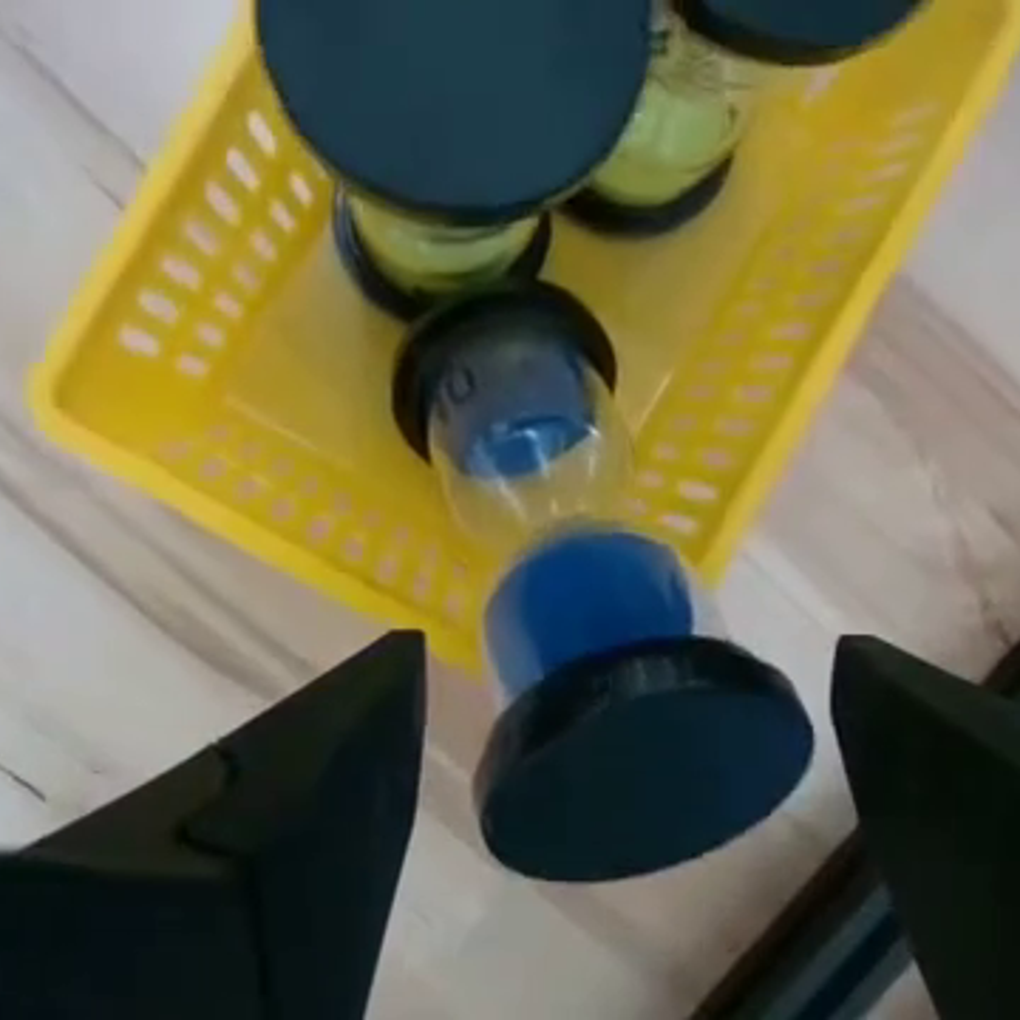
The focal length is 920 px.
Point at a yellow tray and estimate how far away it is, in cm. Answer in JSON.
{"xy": [208, 386], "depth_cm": 19.1}
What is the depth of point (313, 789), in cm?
6.9
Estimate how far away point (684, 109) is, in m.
0.152
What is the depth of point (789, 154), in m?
0.214
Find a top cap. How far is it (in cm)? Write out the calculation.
Position in the image: (460, 100)
Endpoints: (287, 111), (630, 111)
Apparent span = 630 - 287 = 343 px
Actual span ≈ 4.1 cm
Depth = focal length · actual span / apparent span = 920 · 4.1 / 343 = 11.0 cm
